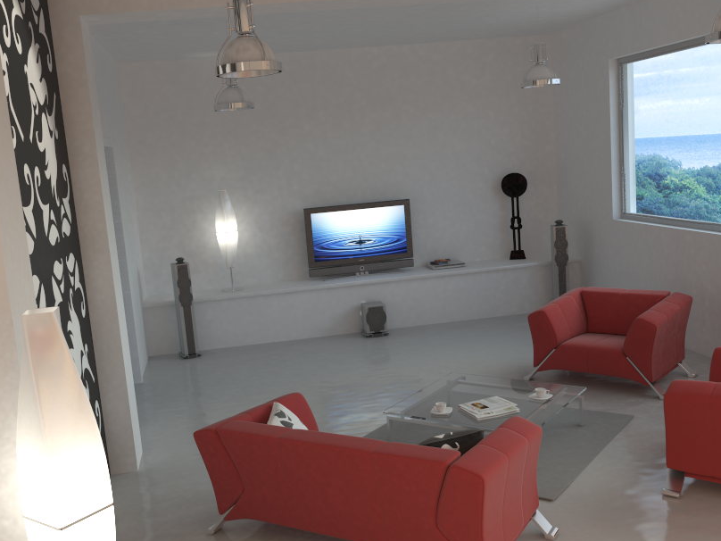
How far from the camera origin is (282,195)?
1006 cm

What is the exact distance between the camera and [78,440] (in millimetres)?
2678

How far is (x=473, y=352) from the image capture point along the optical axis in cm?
854

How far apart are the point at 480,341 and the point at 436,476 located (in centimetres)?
526

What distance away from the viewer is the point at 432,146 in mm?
10336

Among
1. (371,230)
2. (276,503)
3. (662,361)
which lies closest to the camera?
(276,503)

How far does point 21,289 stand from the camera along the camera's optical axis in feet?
10.0

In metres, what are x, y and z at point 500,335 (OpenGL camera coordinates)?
(1.61, -0.75, -9.20)

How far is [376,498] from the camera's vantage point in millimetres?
4053

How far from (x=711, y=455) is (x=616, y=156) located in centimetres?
510

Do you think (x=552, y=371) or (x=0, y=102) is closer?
(x=0, y=102)

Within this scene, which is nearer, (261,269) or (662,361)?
(662,361)

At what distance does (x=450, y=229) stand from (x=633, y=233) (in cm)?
245

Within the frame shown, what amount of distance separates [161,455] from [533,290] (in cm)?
568

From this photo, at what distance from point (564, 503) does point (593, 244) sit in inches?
216

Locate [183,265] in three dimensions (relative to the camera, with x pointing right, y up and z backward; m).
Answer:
(-2.04, 0.06, -9.03)

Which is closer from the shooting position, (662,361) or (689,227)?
(662,361)

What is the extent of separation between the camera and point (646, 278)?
28.6 feet

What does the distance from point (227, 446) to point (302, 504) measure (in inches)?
21.3

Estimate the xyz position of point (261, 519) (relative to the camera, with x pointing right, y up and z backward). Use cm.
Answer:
(-58, -144, -455)

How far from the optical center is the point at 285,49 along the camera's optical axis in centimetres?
954

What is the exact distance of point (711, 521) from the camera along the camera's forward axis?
454 cm

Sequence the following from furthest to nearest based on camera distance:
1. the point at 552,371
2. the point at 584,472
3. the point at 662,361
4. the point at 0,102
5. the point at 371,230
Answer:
1. the point at 371,230
2. the point at 552,371
3. the point at 662,361
4. the point at 584,472
5. the point at 0,102
